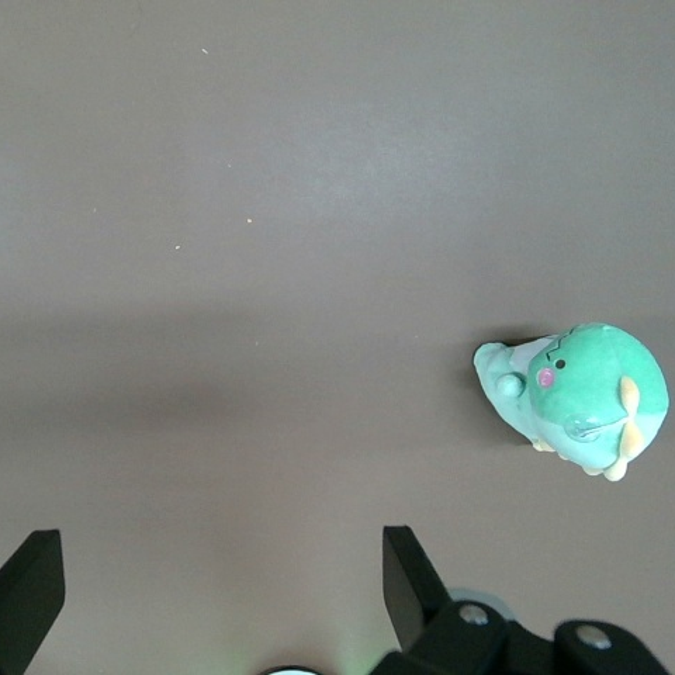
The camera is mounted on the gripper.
Query: Range to the green toy in cm? Tell me briefly.
Result: 43.9 cm, roughly.
Query: Does the green toy appear on the left or right relative to the tool tip? Tell me briefly.
Result: Hmm, right.
